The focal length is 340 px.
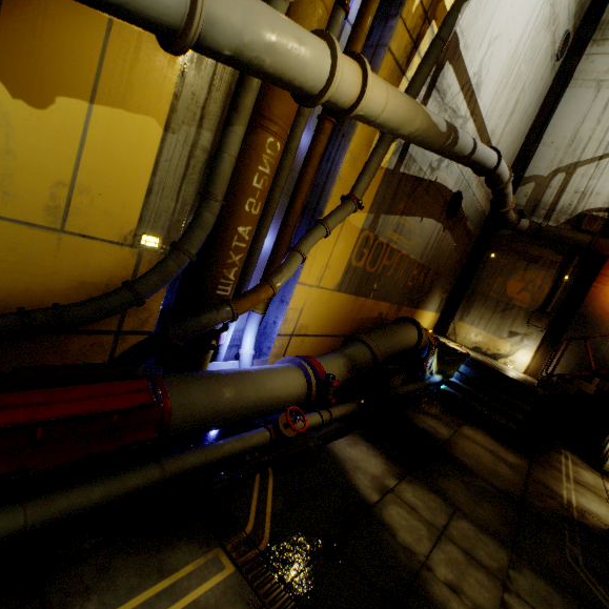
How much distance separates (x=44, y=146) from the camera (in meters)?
2.91

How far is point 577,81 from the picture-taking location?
38.4 feet

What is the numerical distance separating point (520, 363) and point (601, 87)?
962 centimetres

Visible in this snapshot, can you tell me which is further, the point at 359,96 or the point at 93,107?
the point at 359,96

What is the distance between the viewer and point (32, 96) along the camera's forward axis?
2.74 meters

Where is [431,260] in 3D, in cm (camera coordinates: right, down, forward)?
(398, -137, 1052)

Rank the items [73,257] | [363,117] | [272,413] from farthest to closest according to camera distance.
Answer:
[272,413] → [363,117] → [73,257]

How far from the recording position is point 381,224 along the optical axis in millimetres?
7446

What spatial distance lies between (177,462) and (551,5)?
14.0m

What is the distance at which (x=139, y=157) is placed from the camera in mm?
3465

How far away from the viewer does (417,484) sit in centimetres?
499

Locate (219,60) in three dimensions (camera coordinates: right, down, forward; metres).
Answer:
(-0.67, -1.93, 2.70)

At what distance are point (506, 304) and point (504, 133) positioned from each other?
5793 millimetres

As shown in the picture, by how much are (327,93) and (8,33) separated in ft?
8.28

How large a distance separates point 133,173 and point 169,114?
2.36 ft

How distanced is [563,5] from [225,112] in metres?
11.9

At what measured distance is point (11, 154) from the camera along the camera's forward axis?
2778mm

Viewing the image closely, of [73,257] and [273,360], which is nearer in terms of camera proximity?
[73,257]

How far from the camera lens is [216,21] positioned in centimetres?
238

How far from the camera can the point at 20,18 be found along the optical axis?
2535 mm

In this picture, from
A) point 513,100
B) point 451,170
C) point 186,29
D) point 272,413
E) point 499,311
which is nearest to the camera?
point 186,29

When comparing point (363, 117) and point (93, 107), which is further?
point (363, 117)

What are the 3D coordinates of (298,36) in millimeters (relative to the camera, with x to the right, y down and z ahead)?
(-52, -2262, 2883)
